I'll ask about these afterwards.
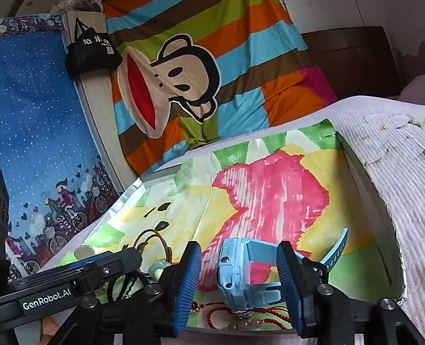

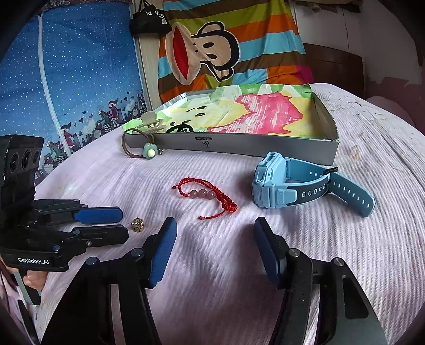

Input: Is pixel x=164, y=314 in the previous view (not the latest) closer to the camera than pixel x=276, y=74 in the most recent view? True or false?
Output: true
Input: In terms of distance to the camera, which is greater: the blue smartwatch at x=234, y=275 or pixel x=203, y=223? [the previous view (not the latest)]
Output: pixel x=203, y=223
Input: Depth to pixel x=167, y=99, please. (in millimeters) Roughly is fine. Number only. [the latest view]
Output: 1298
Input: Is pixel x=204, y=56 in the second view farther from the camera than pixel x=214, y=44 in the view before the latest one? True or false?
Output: false
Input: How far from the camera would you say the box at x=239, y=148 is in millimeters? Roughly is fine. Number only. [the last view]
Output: 193
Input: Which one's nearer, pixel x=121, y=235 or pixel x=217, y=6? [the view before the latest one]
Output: pixel x=121, y=235
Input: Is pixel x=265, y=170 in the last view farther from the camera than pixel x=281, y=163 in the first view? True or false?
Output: false
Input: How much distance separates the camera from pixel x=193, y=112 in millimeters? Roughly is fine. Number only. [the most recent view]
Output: 362
